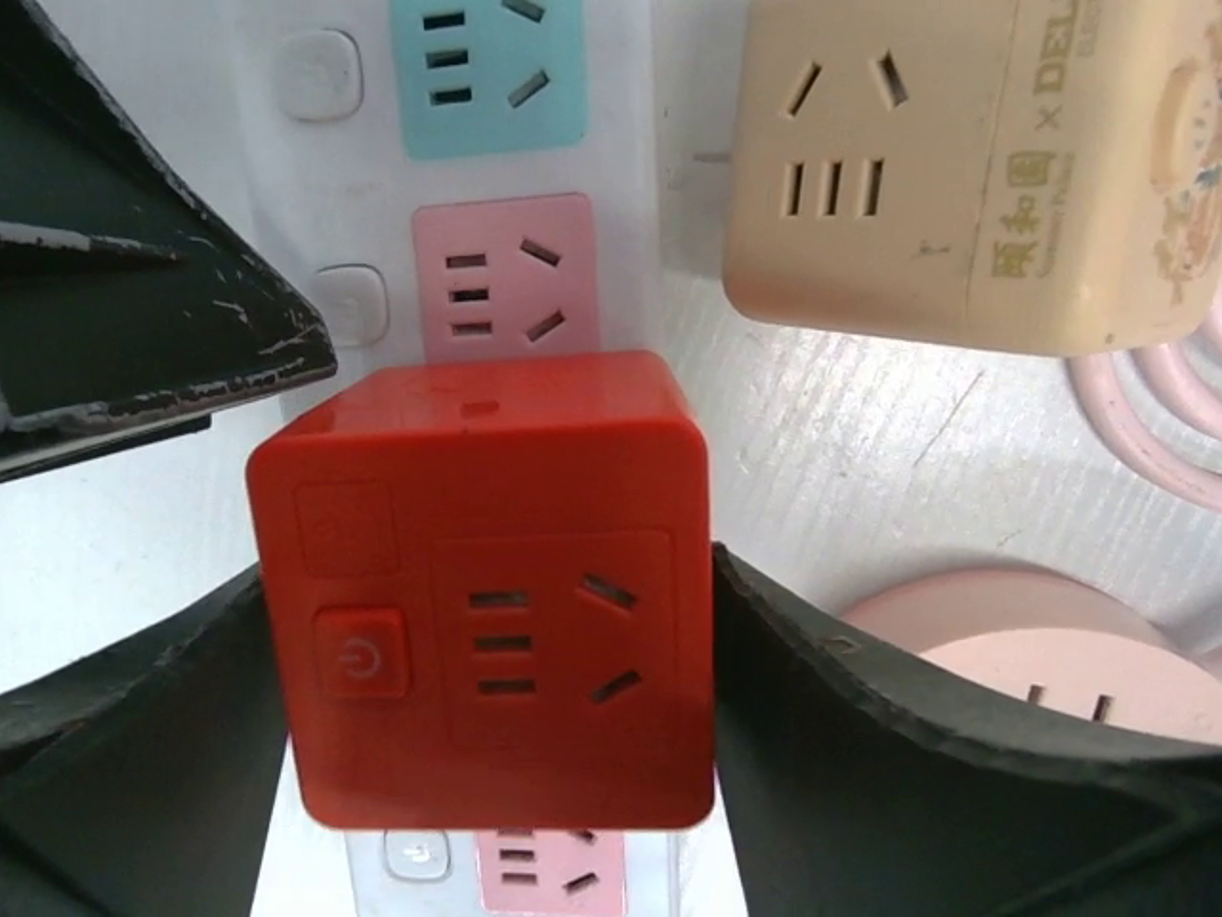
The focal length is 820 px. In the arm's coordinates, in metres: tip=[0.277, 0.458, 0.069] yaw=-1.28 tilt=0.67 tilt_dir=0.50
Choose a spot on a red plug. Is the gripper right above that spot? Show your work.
Red plug: at (478, 495)
Where the gripper would land: (506, 559)
Error right in the picture ≈ 0.004 m
Error up in the picture ≈ 0.024 m
Picture right, in the arm's axes = (cos(yaw), sin(yaw)) = (cos(-1.28), sin(-1.28)) = (0.287, -0.958)
Picture up, in the arm's axes = (-sin(yaw), cos(yaw)) = (0.958, 0.287)
Move = error right × picture right + error up × picture up = 0.004 × (0.287, -0.958) + 0.024 × (0.958, 0.287) = (0.024, 0.003) m
Target = tip + move = (0.277, 0.458) + (0.024, 0.003) = (0.301, 0.461) m
Length of the move = √(0.024² + 0.003²) = 0.024 m
Lined up (within 0.02 m)? 0.024 ≥ 0.02, so no
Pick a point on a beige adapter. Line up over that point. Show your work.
Beige adapter: at (995, 144)
Where the gripper would land: (506, 559)
Error right in the picture ≈ 0.067 m
Error up in the picture ≈ 0.066 m
Picture right, in the arm's axes = (cos(yaw), sin(yaw)) = (cos(-1.28), sin(-1.28)) = (0.287, -0.958)
Picture up, in the arm's axes = (-sin(yaw), cos(yaw)) = (0.958, 0.287)
Move = error right × picture right + error up × picture up = 0.067 × (0.287, -0.958) + 0.066 × (0.958, 0.287) = (0.082, -0.045) m
Target = tip + move = (0.277, 0.458) + (0.082, -0.045) = (0.359, 0.413) m
Length of the move = √(0.082² + (-0.045)²) = 0.094 m
Lined up before the move (within 0.02 m)? 0.094 ≥ 0.02, so no
